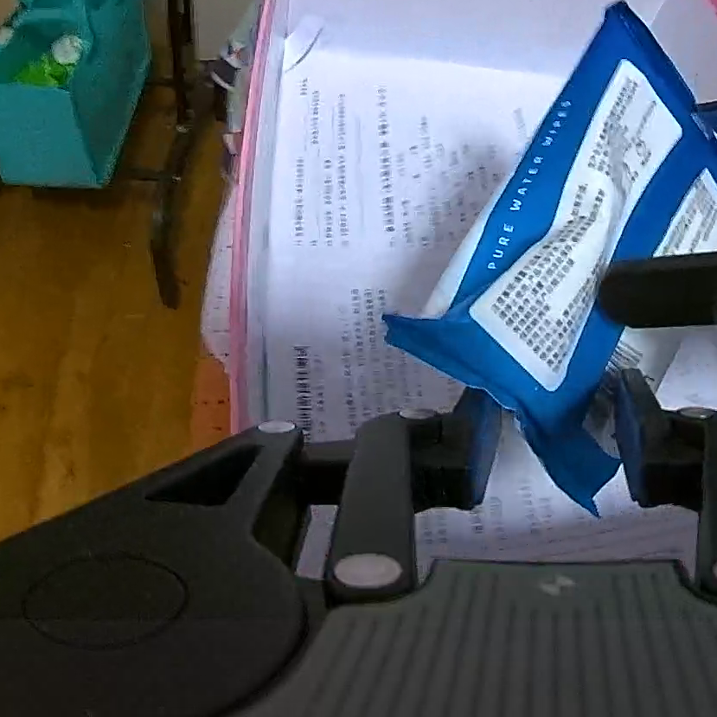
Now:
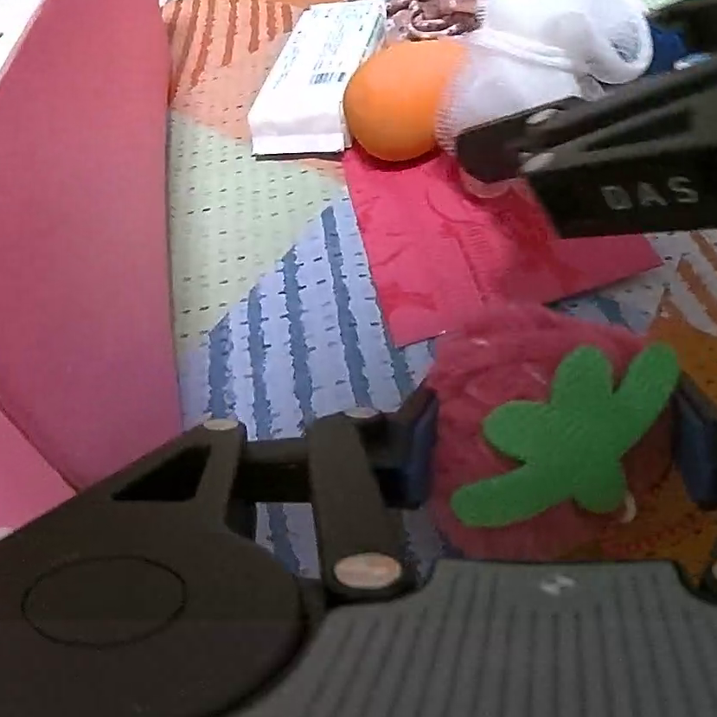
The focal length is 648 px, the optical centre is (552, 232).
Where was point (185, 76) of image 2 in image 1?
hidden
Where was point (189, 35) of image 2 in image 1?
hidden
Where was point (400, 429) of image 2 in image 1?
on the gripper
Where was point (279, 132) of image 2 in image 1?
out of view
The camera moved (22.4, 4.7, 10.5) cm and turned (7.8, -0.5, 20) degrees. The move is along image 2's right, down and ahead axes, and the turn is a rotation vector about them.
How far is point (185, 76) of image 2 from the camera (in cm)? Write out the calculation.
Match in image 1: hidden, so can't triangulate
Depth: about 28.2 cm
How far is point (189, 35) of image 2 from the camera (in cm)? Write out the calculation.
Match in image 1: hidden, so can't triangulate
Depth: about 32.0 cm
